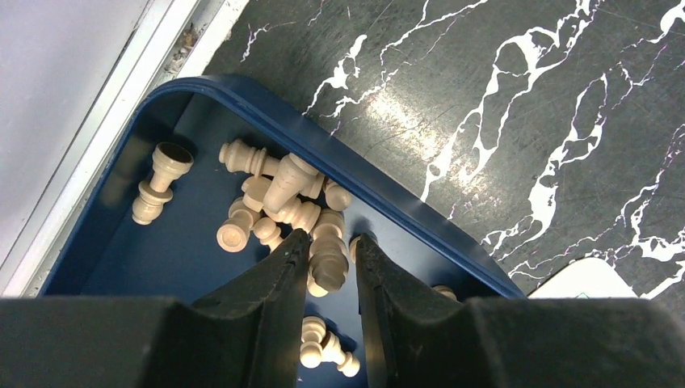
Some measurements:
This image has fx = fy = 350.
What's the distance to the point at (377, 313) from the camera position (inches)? 2.9 inches
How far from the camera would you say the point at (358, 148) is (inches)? 6.8 inches
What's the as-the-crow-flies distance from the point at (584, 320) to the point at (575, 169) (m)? 0.182 metres
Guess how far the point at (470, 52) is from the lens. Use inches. 6.3 inches
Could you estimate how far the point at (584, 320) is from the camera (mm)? 32 millimetres
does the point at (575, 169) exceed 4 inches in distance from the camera Yes
